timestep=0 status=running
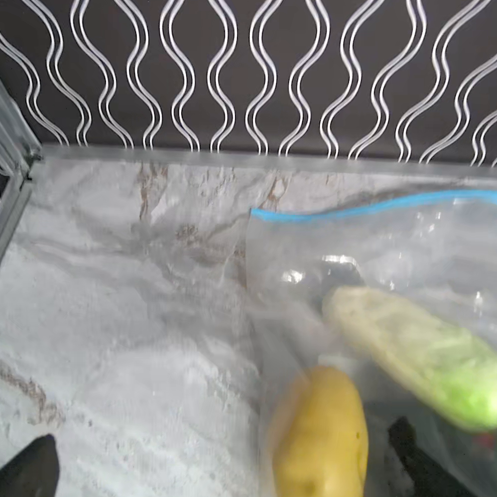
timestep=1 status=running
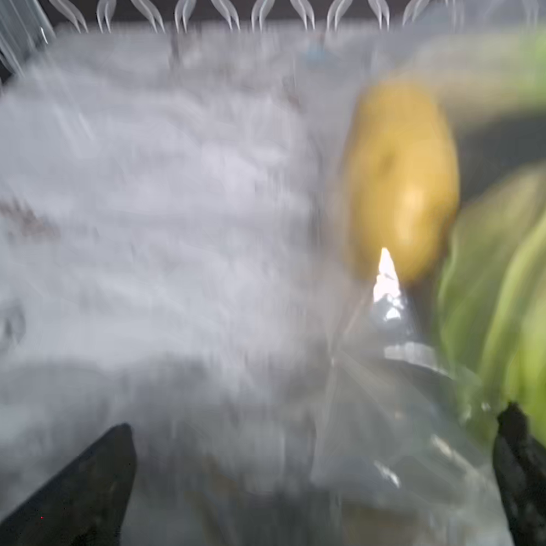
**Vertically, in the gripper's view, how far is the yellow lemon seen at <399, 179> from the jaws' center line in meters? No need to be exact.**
0.04 m up in the tool frame.

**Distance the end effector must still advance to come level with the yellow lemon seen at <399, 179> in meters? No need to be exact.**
Approx. 0.07 m.

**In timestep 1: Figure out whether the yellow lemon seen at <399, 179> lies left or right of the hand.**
Right, no doubt.

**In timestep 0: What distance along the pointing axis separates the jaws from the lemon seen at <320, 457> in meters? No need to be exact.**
About 0.06 m.

